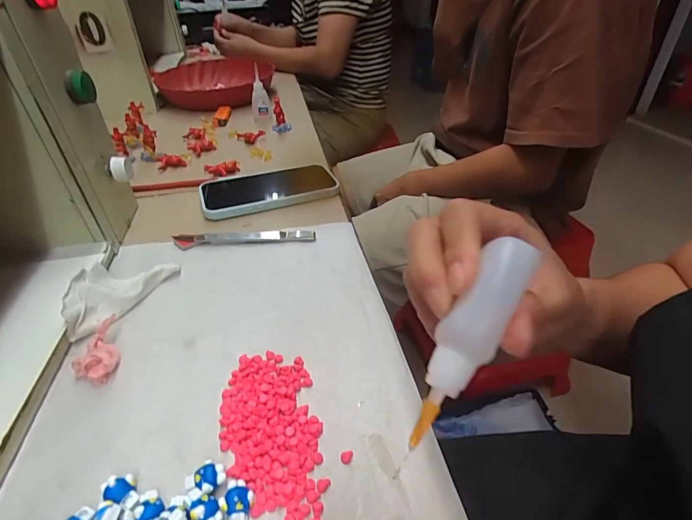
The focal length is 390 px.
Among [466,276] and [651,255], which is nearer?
[466,276]

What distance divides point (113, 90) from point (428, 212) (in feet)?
2.024

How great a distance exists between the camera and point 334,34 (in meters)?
0.930

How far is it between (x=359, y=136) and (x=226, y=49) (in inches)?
16.41

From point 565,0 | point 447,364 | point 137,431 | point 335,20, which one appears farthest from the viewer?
point 335,20

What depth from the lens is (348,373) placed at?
273mm

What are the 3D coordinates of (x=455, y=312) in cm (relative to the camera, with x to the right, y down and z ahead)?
(4.3, 2.1, 15.4)

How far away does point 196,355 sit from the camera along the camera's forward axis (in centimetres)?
28.9

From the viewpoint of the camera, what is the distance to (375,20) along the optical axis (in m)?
0.980

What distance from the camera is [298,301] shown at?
1.098ft

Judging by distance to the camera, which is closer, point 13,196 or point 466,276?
point 466,276

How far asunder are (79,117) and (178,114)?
1.432 feet

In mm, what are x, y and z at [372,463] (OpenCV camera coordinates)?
(16, 119, 227)

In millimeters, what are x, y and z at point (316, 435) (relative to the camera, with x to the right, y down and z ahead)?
(-18, 107, 239)

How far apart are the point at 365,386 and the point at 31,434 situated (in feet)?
0.699

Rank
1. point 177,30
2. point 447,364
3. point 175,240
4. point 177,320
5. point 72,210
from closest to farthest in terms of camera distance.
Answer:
point 447,364
point 177,320
point 72,210
point 175,240
point 177,30

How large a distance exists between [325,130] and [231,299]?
845 millimetres

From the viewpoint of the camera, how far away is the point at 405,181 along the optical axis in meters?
0.750

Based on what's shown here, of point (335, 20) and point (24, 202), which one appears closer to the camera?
point (24, 202)

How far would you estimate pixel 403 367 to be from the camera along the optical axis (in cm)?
27.3

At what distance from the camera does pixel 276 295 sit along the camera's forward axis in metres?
0.341

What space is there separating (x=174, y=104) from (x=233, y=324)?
62.0 cm

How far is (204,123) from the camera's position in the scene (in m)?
0.707
